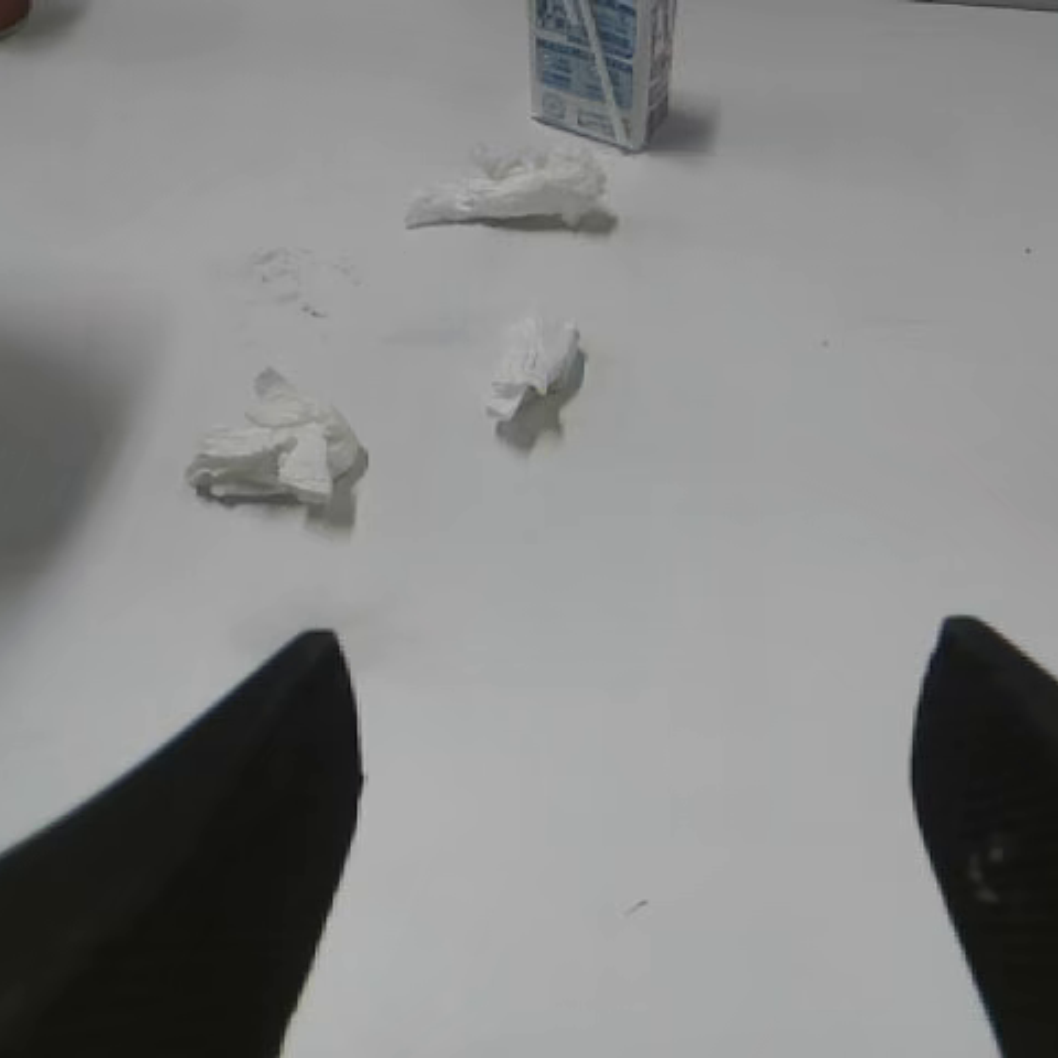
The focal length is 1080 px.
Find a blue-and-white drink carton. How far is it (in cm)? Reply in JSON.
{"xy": [600, 60], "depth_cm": 51.5}
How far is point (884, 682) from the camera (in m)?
0.368
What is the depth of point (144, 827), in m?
0.080
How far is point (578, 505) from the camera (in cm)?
41.4
